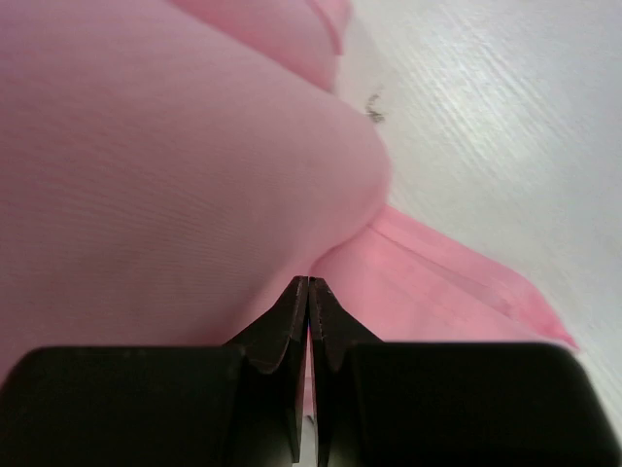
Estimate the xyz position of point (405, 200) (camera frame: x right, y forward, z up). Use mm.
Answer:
(55, 216, 17)

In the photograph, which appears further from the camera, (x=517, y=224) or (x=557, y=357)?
(x=517, y=224)

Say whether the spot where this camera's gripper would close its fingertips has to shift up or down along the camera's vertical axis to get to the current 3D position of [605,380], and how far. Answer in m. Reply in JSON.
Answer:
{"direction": "down", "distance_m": 0.055}

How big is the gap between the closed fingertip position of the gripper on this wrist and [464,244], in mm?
105

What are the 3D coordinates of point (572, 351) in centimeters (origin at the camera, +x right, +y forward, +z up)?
(13.6, 19.4, -6.1)

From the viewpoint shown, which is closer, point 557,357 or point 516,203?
point 557,357

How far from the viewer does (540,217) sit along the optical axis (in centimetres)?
20.0

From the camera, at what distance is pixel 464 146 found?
209 mm

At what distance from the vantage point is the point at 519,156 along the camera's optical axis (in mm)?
202

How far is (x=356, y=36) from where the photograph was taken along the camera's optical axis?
0.223 meters

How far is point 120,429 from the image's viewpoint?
0.029 meters

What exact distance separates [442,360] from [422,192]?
19.2cm

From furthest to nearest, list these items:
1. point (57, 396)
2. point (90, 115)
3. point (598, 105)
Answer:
point (598, 105)
point (90, 115)
point (57, 396)

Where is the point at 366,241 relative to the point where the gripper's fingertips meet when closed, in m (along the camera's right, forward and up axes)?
(0.034, 0.071, 0.015)

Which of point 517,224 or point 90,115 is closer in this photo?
point 90,115

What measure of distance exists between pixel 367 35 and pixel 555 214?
0.470 feet

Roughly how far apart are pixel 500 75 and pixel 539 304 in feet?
0.405

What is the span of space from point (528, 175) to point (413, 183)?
59 millimetres

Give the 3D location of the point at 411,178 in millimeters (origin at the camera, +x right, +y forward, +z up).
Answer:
(59, 216, 30)

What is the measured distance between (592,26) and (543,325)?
15.5 centimetres

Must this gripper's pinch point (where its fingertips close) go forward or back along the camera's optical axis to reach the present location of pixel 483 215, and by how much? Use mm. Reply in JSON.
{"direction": "forward", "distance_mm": 57}

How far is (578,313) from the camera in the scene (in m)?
0.195

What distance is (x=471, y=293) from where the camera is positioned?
20.1 centimetres

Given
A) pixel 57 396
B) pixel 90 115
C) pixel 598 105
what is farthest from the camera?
pixel 598 105

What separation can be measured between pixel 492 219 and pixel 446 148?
4.6 cm

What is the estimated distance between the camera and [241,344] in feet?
0.267

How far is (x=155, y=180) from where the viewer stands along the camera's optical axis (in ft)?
0.333
